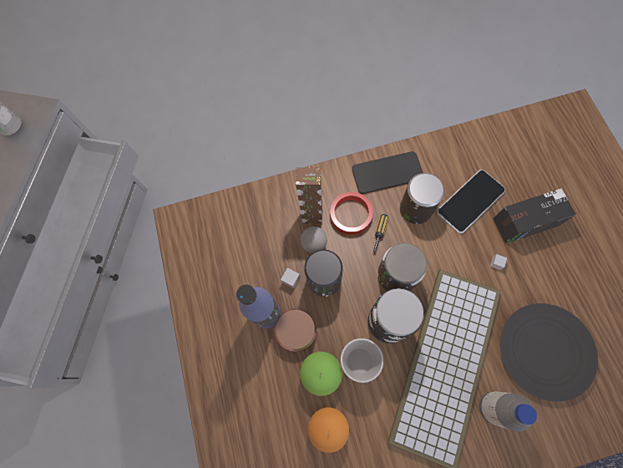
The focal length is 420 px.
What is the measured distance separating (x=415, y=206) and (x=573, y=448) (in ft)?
1.764

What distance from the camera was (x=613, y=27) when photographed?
1980 millimetres

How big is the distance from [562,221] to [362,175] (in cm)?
43.0

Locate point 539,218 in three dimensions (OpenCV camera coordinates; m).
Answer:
(0.462, -0.032, 0.852)

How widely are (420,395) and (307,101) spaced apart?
1.458m

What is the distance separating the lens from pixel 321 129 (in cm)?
187.1

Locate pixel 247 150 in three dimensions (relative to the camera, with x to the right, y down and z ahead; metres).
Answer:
(-0.281, -0.366, 1.851)

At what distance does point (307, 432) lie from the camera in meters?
0.809

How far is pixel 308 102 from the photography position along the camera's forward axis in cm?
191.8

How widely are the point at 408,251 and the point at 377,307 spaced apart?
13.7 centimetres

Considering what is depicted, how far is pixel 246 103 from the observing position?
6.334 feet

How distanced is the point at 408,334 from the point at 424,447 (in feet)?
0.755

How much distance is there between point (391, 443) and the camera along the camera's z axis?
0.784 meters

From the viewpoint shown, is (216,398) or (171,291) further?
(171,291)

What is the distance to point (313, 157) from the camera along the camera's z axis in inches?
71.94

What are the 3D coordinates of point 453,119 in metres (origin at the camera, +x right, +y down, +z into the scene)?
(0.625, -0.505, 1.857)

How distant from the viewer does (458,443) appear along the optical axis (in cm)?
77.9

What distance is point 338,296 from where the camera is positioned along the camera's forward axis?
89.0cm

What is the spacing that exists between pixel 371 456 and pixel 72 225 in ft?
3.737
